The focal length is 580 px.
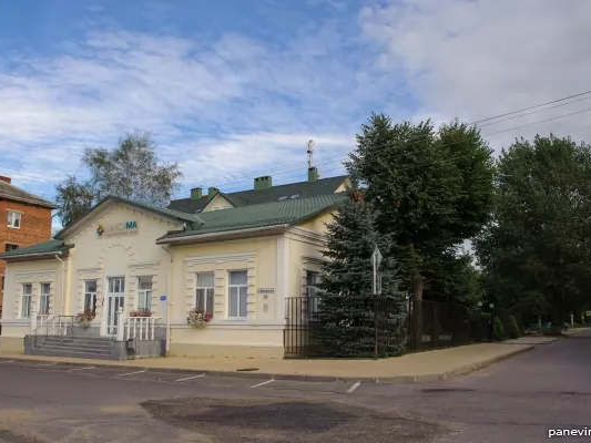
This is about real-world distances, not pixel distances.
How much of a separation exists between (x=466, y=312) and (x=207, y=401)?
2364 cm

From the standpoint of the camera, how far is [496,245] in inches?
1845

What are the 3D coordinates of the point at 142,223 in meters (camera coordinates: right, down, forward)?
(-6.68, 0.07, 25.22)

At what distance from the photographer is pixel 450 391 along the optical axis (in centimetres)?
1208

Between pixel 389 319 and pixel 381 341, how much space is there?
0.86 meters

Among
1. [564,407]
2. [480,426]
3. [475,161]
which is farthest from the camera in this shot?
[475,161]

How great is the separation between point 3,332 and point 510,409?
27841mm

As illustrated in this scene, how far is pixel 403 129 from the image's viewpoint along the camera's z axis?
2420 cm

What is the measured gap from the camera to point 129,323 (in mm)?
22569

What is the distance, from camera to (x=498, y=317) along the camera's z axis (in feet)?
123

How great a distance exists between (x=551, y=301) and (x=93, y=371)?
39.6 m

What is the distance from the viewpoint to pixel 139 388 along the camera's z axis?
13305 millimetres

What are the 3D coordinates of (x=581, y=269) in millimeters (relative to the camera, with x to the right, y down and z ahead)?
(20904, 3526, 42496)

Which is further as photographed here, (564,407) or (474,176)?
(474,176)

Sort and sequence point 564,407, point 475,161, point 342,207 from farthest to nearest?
point 475,161 → point 342,207 → point 564,407

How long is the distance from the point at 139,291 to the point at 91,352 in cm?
340

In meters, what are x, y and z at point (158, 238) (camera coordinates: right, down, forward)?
(-5.79, 0.72, 24.33)

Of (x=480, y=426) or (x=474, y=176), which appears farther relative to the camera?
(x=474, y=176)

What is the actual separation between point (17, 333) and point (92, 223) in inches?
298

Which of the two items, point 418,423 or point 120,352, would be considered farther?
point 120,352

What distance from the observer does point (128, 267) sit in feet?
83.4

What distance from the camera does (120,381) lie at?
1500cm

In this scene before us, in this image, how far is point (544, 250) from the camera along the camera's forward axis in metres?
43.9
